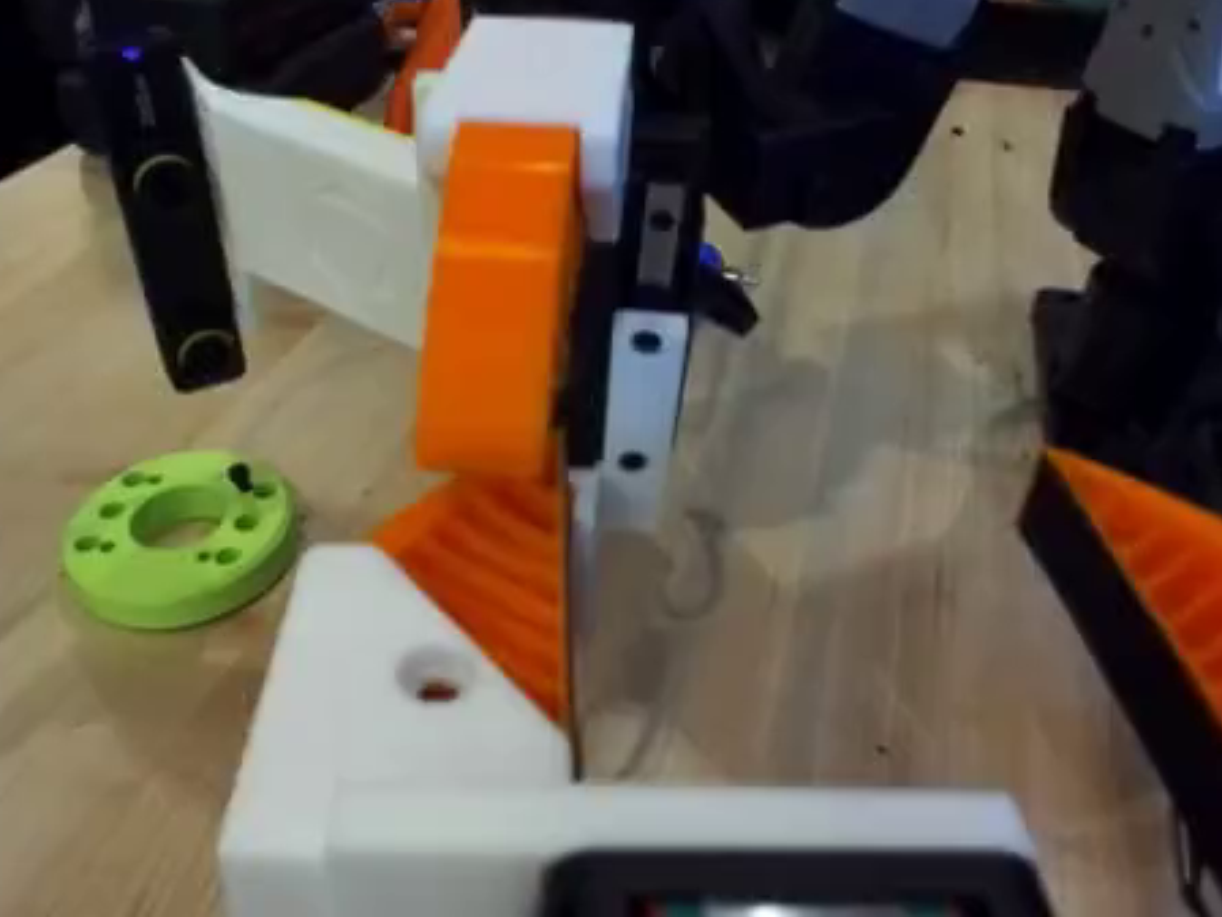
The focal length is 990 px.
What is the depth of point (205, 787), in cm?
32.2
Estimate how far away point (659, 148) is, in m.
0.224
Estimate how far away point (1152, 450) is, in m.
0.428
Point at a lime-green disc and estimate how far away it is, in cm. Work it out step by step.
Pixel: (161, 580)
Edge pixels: (63, 540), (295, 540)
Span in the image = 295 − 63 = 232 px
True span ≈ 8.9 cm
Distance from the camera = focal length × true span ÷ span in the image = 990 × 8.9 ÷ 232 = 38.0 cm
